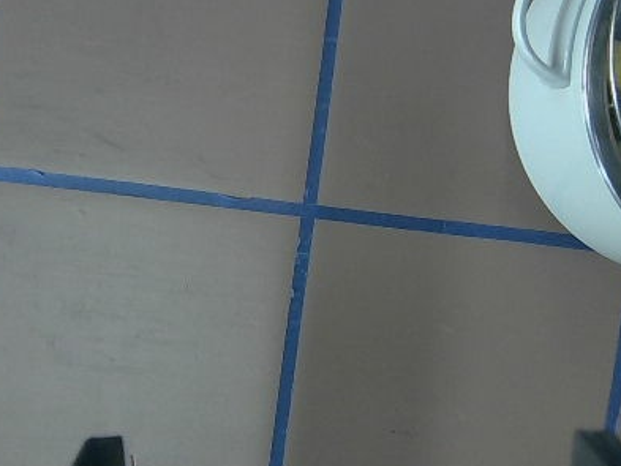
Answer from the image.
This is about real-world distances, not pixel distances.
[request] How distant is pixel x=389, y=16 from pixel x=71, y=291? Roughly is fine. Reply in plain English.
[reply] The actual distance between pixel x=71, y=291 and pixel x=389, y=16 is close to 296 millimeters.
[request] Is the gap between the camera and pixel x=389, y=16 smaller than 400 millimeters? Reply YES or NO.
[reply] NO.
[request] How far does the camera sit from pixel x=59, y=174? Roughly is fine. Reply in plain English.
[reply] Along the camera's viewing axis, pixel x=59, y=174 is 505 millimeters out.
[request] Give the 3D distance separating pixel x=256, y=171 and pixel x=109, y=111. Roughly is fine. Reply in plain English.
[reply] Taking depth into account, pixel x=256, y=171 and pixel x=109, y=111 are 111 millimeters apart.
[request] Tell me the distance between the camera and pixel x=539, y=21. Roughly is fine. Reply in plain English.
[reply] The distance from the camera to pixel x=539, y=21 comes out to 426 millimeters.
